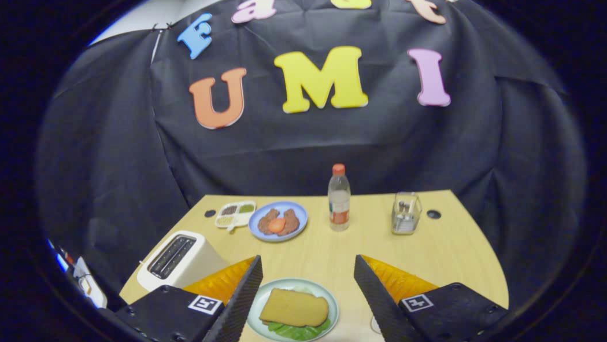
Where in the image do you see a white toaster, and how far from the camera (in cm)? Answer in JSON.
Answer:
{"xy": [180, 258], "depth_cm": 27.3}

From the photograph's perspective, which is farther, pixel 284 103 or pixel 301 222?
pixel 284 103

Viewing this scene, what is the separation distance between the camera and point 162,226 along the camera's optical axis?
83.5cm

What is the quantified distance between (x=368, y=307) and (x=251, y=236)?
0.43 meters

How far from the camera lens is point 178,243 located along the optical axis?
0.33 meters

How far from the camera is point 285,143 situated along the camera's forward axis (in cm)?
81.7

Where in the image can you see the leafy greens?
[297, 331]

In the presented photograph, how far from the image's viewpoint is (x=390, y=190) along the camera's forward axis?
82.7cm

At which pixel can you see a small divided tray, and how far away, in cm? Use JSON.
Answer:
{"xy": [234, 214], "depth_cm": 66.3}

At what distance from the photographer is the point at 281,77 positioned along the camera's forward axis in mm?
702

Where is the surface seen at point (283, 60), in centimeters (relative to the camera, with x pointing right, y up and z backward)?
(-9.0, 54.9, -66.5)

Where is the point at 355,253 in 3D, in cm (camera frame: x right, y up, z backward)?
(13.8, -25.3, -44.0)

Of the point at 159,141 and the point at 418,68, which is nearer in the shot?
the point at 418,68

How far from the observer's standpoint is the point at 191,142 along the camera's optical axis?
33.94 inches

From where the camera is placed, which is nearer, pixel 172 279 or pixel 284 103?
pixel 172 279

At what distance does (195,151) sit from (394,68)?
3.499ft

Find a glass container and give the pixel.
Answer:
[405,213]

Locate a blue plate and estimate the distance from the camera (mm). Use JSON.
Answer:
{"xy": [299, 210], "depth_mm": 636}

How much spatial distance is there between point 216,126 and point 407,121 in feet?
2.89

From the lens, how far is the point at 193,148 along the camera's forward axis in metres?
0.87

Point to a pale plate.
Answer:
[258,309]

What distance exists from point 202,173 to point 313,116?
69.2 centimetres

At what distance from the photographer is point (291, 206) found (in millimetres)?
665
